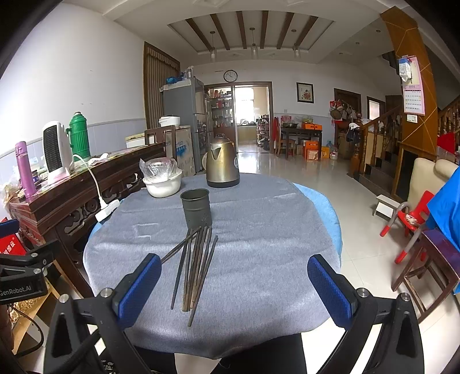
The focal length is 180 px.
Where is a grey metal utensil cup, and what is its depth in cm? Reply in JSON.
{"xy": [200, 213], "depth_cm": 47.7}
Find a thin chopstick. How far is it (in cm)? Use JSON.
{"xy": [208, 263], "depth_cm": 37.9}
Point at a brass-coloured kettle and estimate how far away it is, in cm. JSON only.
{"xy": [221, 161], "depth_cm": 74.7}
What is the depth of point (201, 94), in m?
3.240
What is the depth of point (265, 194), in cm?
68.6
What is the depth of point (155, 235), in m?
0.482
